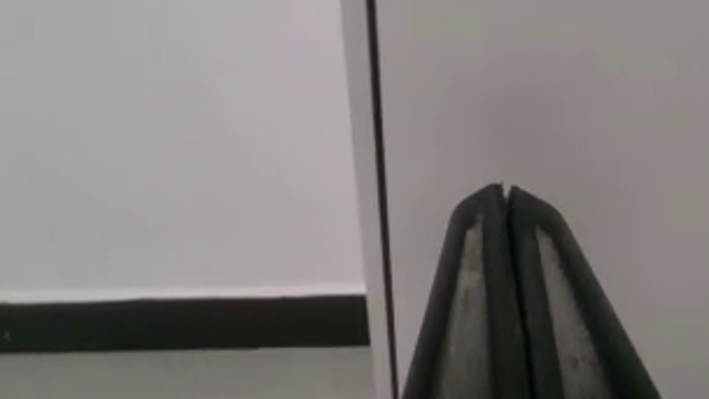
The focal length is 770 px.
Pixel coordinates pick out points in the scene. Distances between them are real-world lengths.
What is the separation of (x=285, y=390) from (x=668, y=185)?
0.517 metres

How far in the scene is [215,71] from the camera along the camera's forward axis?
614 millimetres

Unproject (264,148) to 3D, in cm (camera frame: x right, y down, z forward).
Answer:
(-7.3, -4.2, 65.5)

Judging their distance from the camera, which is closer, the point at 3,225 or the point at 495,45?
the point at 495,45

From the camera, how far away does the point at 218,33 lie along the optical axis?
594mm

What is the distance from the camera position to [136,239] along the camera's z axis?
725 mm

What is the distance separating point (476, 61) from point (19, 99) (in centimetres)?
46.8

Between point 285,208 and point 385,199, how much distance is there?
0.373 m

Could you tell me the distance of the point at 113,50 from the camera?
608mm

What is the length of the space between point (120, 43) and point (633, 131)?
423 millimetres

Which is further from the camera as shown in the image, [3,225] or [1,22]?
[3,225]

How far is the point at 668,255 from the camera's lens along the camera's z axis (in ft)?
1.152

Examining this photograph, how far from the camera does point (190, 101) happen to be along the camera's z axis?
2.072 ft

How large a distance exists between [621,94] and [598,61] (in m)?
0.019

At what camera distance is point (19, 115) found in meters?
0.649

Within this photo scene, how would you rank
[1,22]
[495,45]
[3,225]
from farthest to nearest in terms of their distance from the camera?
[3,225], [1,22], [495,45]

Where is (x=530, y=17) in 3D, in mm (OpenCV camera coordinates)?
(65, -66, 277)

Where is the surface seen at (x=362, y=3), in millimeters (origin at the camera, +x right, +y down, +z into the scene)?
(4, -68, 271)

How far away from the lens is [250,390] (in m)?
0.760

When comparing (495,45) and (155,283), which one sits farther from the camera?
(155,283)

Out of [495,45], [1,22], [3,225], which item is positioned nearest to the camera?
[495,45]

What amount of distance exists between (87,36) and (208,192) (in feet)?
0.528

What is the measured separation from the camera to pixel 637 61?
287 millimetres
